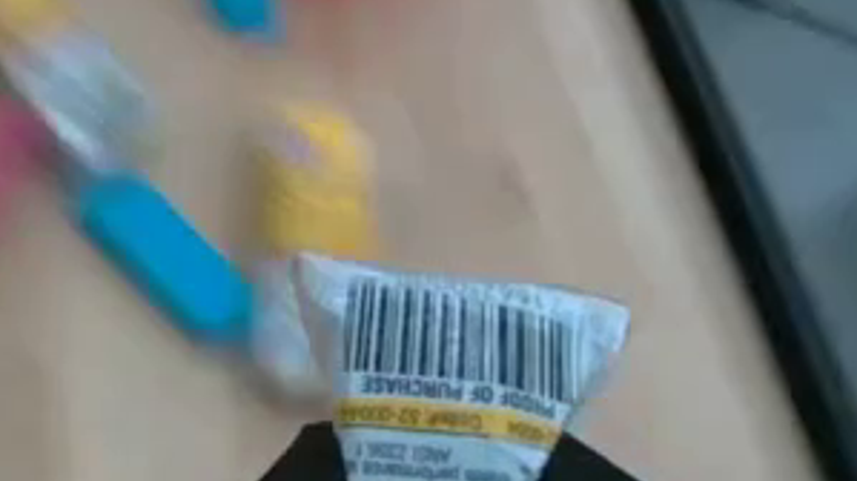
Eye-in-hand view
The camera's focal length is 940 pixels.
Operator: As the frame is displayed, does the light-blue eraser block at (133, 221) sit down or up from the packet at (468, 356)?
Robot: up
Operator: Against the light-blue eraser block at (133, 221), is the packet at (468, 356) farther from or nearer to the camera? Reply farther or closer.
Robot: closer
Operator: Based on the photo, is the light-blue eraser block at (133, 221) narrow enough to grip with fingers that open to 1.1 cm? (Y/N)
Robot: N
